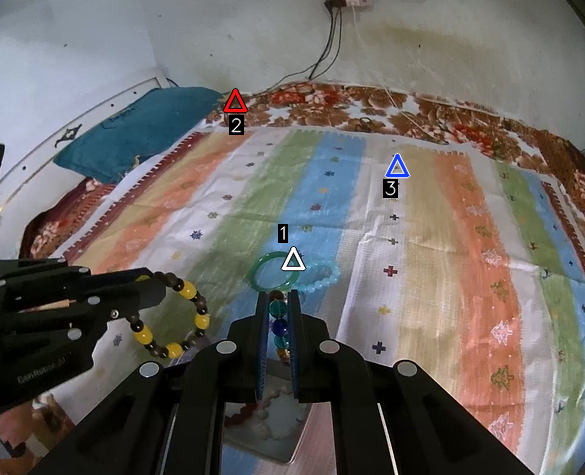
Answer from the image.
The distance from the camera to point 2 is 91.0 centimeters.
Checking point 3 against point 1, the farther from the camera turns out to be point 3.
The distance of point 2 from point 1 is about 84.4 centimeters.
